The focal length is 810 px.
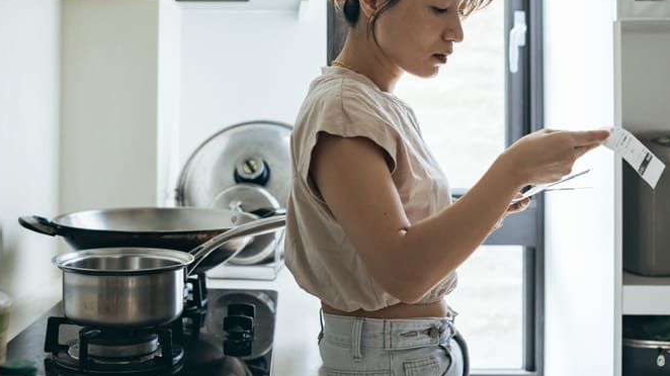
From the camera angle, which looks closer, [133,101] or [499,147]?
[133,101]

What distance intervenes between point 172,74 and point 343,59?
3.47 feet

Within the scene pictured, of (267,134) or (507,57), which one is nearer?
(267,134)

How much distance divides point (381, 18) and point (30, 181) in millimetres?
862

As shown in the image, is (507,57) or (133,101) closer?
(133,101)

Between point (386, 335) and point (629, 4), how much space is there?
3.98ft

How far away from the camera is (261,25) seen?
2.55 m

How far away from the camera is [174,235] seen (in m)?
1.34

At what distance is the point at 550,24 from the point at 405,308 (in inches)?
62.7

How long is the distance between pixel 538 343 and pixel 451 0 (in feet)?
5.55

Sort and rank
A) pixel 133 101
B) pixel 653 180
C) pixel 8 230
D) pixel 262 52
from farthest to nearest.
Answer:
1. pixel 262 52
2. pixel 133 101
3. pixel 8 230
4. pixel 653 180

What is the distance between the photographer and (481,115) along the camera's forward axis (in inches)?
107

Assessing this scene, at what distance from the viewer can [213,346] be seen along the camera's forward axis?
1.29 metres

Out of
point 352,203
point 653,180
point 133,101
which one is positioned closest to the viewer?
point 352,203

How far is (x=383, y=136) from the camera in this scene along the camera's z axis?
3.59ft

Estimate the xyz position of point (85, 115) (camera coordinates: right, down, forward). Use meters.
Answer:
(-0.60, -0.17, 1.90)

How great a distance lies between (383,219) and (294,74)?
158 cm

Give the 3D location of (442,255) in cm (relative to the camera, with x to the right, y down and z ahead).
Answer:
(13, 8, 106)

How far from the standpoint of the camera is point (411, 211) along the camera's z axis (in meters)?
1.22

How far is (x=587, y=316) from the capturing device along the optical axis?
2.29m

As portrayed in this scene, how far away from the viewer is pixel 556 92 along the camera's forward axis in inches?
99.4

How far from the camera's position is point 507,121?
106 inches

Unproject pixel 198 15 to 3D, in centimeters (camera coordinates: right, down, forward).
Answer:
(-44, -55, 254)
